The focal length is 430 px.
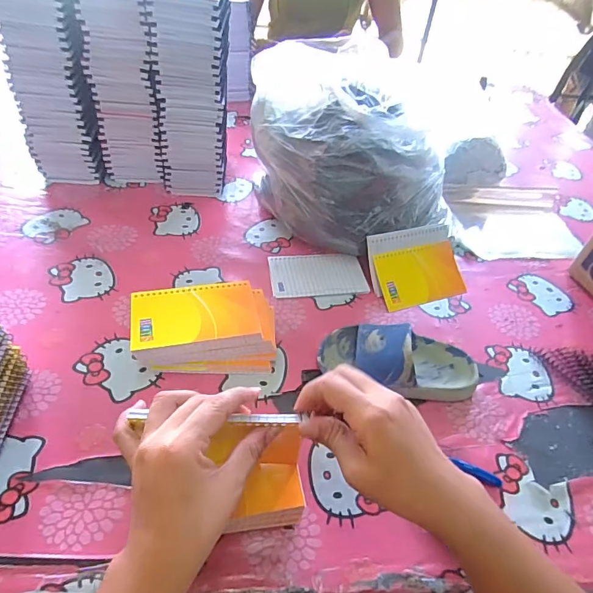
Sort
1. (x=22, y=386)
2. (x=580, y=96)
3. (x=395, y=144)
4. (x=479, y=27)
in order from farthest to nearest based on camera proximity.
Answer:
1. (x=580, y=96)
2. (x=479, y=27)
3. (x=395, y=144)
4. (x=22, y=386)

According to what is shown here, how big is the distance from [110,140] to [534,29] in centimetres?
183.0

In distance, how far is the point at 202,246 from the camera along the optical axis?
62.8 centimetres

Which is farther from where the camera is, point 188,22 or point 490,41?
point 490,41

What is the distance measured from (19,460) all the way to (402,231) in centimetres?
51.2

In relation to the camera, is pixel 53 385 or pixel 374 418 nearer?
pixel 374 418

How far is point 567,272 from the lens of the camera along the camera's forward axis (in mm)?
656

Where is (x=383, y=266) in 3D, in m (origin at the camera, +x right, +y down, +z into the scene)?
(0.116, -0.040, 0.574)

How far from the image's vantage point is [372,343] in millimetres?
470

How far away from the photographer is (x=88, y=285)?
556mm

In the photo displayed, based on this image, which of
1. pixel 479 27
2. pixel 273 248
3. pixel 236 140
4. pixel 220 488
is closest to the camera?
pixel 220 488

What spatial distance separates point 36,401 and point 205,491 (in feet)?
0.891

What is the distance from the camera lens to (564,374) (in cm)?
51.7

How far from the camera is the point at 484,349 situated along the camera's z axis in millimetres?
541

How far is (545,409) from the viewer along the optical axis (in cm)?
48.6

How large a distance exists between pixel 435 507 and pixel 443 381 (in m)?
0.226

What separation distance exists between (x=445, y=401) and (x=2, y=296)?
0.538m

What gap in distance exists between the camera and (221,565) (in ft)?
1.157

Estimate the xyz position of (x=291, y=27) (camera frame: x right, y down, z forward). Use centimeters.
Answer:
(-1.6, -83.9, 134.0)

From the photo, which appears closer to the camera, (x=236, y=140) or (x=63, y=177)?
(x=63, y=177)

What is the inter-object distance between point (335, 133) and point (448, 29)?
1515 mm

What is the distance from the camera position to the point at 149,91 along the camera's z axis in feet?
2.064

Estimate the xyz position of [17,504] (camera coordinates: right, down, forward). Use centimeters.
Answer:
(-24.0, 17.9, 36.9)
